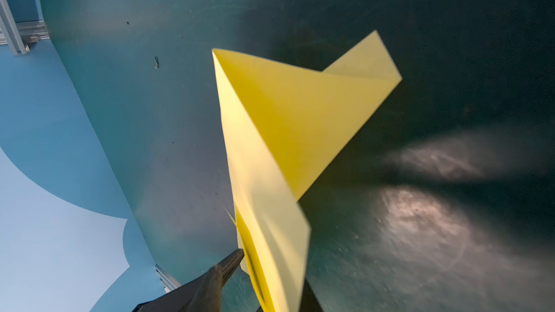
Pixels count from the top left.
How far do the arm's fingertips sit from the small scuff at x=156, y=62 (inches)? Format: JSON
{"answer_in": 7.1}
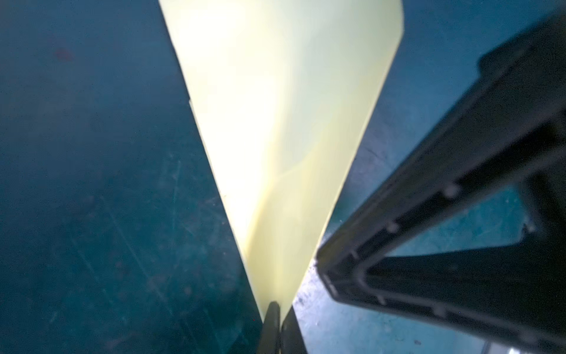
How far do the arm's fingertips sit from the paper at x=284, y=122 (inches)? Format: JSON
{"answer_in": 3.3}
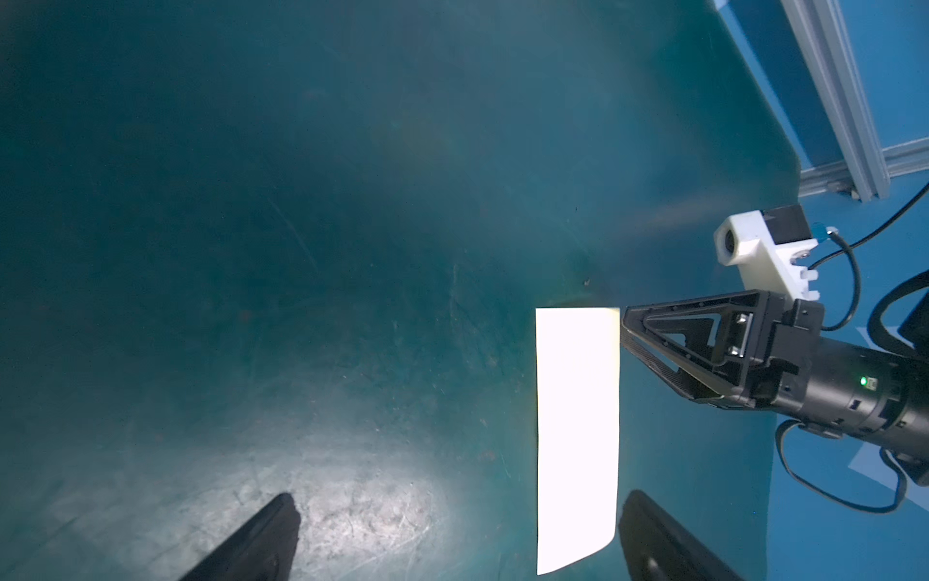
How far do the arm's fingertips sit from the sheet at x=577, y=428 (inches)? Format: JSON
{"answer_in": 8.1}
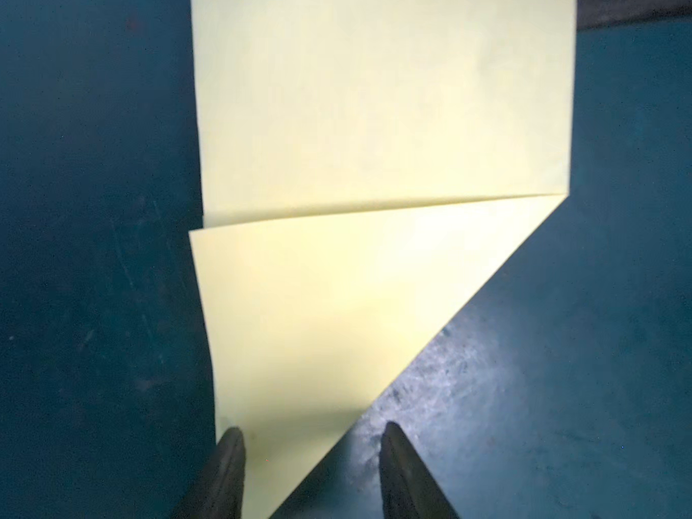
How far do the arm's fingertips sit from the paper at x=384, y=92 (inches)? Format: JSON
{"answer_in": 3.6}
